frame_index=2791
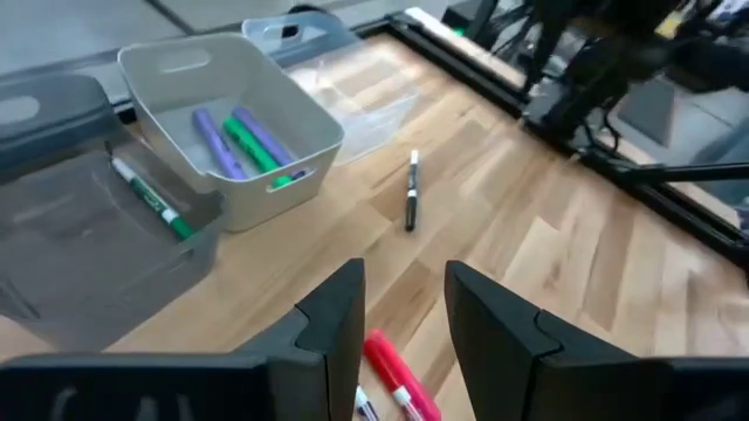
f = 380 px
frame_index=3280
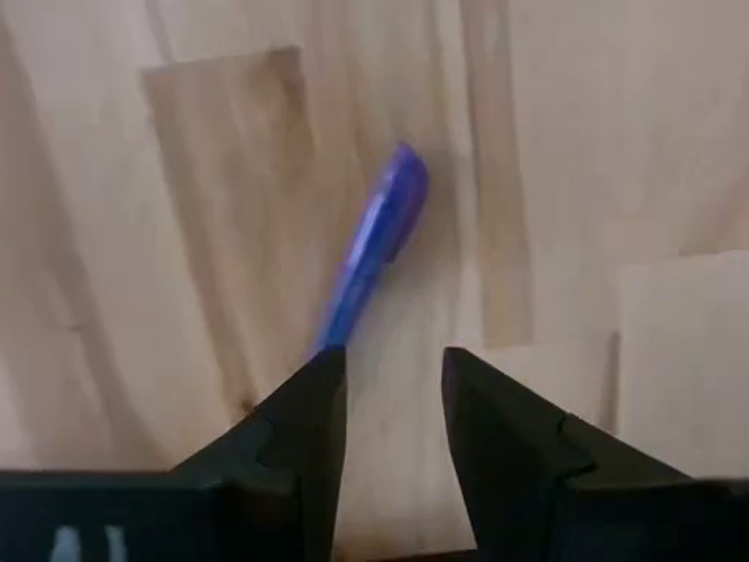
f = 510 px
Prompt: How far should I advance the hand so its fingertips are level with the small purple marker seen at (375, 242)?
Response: 2.0 inches

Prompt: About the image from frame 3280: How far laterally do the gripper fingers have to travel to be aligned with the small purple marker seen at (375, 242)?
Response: Left: 0.2 inches

